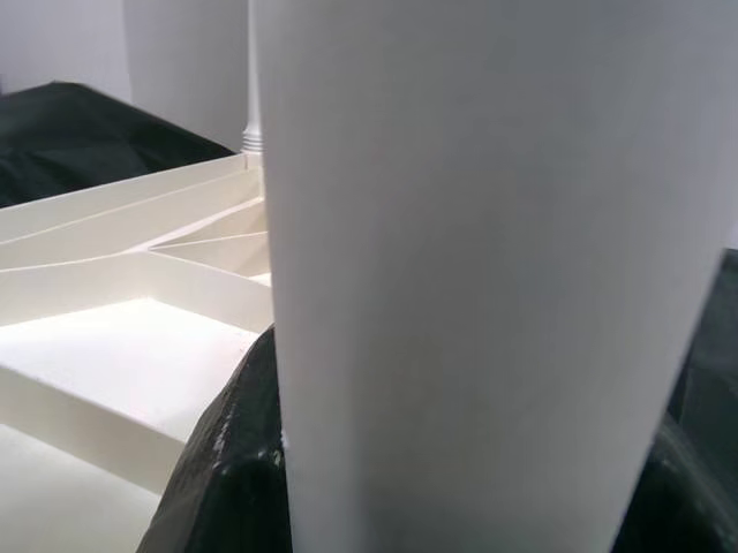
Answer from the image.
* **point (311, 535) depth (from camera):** 6 cm.
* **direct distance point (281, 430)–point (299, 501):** 1 cm.
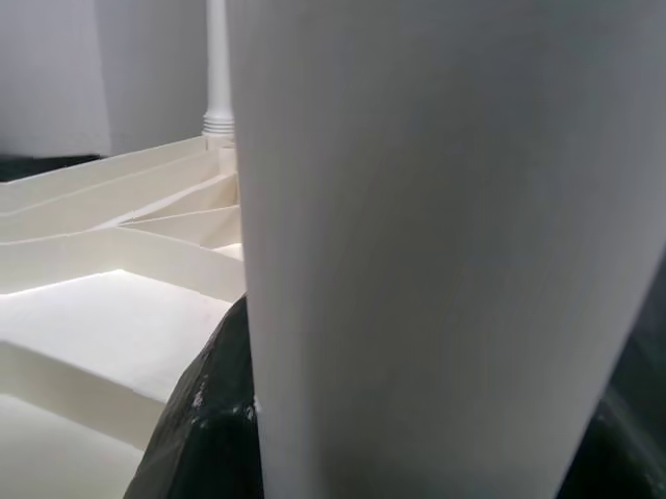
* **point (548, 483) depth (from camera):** 6 cm.
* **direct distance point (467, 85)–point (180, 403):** 6 cm.
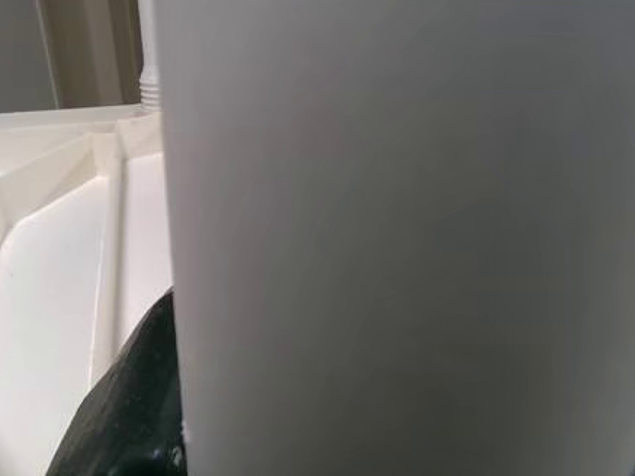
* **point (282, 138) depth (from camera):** 5 cm.
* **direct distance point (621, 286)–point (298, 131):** 3 cm.
